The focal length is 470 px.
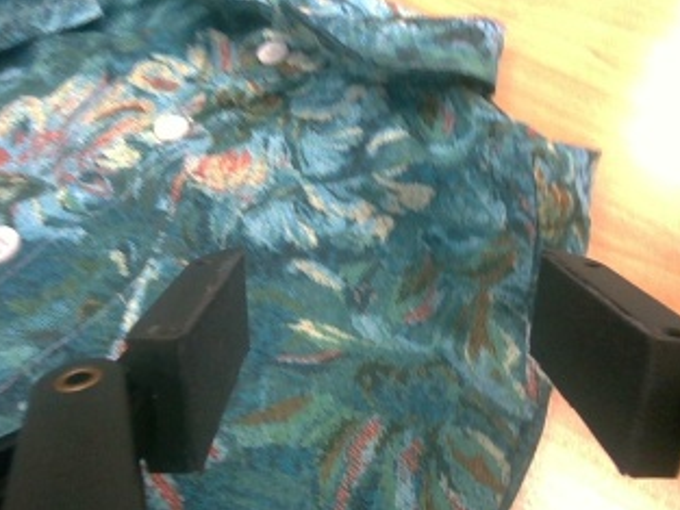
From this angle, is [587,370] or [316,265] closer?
[587,370]

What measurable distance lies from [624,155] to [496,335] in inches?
3.68

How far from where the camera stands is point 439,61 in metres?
0.176

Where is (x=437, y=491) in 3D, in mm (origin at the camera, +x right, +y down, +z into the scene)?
(23, 56, 112)

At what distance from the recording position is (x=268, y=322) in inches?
5.41

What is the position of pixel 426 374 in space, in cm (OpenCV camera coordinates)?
(2.4, 3.2, 12.7)

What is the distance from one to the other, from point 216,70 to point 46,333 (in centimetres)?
12.3

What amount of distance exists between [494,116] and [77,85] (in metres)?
0.169

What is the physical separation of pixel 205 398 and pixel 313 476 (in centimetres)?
5.2

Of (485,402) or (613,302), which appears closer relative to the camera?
(613,302)

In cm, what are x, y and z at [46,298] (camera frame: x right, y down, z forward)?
(-8.7, 1.3, 14.1)

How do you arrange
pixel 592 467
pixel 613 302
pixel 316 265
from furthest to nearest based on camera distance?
1. pixel 316 265
2. pixel 592 467
3. pixel 613 302

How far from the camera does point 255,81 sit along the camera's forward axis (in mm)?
191

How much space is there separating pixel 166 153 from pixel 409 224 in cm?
9.3

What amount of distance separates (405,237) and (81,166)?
118mm

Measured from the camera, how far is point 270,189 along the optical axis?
0.164 meters

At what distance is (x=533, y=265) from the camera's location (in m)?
0.144

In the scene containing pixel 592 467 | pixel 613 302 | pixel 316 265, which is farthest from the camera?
pixel 316 265

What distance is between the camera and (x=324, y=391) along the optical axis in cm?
12.6

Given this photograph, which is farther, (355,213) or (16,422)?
(355,213)

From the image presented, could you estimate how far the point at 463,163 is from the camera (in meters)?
0.167

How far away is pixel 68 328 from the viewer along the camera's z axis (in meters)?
0.135

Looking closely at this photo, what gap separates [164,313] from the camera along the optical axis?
2.94 inches
